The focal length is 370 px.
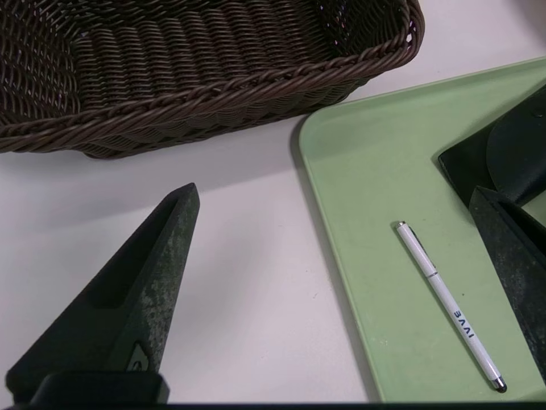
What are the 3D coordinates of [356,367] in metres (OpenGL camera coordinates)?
(0.060, -0.117, -0.259)

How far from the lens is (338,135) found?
1.051 feet

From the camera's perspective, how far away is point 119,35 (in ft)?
1.159

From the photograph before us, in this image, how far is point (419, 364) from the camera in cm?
25.5

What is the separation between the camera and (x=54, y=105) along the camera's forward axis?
299 mm

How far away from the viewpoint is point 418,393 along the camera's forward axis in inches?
9.81

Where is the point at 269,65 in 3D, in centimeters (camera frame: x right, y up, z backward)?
(-0.3, 12.8, -34.0)

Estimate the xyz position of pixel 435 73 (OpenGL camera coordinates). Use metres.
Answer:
(0.157, 0.127, -0.341)

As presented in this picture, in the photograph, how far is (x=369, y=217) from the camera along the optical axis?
0.965 ft

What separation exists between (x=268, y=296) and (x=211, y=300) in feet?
0.140

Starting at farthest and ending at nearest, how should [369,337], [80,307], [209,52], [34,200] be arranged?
1. [209,52]
2. [34,200]
3. [369,337]
4. [80,307]

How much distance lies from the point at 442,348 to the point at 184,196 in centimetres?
23.5

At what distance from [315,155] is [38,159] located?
236 millimetres

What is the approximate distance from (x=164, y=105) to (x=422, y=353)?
24.4 centimetres

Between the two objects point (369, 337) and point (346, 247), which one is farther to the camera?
point (346, 247)

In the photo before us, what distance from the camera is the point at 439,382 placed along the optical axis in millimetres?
251

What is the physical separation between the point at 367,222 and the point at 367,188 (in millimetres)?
30

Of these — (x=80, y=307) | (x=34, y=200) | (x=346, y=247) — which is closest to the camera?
(x=80, y=307)

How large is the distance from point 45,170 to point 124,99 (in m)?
0.088

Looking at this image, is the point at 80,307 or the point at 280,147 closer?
the point at 80,307

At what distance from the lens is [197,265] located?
29.1 cm

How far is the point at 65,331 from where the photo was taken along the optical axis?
0.235 feet

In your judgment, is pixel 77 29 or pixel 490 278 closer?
pixel 490 278
